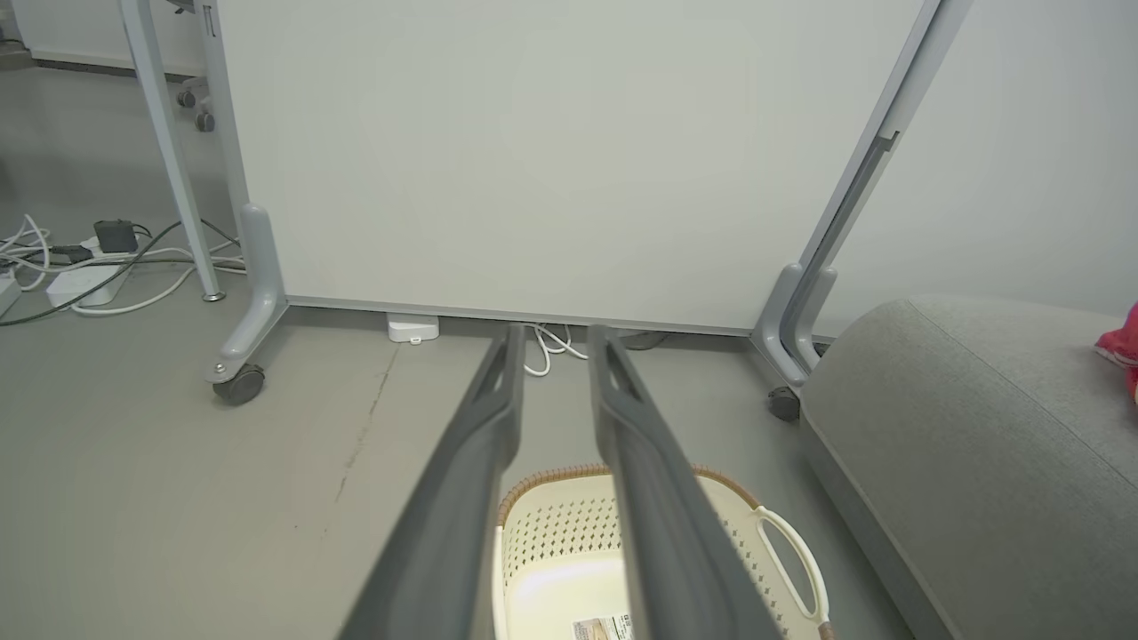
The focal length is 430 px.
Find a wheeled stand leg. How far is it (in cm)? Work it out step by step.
Location: (235, 376)
Edges: (232, 404), (271, 226)
Size in pixels = √((271 - 232)² + (404 - 226)²) = 182 px
Physical size ≈ 28.0 cm
Distance = focal length · physical size / size in pixels = 430 · 28.0 / 182 = 66.2 cm
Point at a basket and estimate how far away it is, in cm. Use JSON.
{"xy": [558, 558], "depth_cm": 50.7}
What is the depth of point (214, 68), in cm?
54.7
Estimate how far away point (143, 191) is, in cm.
112.2
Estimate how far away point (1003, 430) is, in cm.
39.8
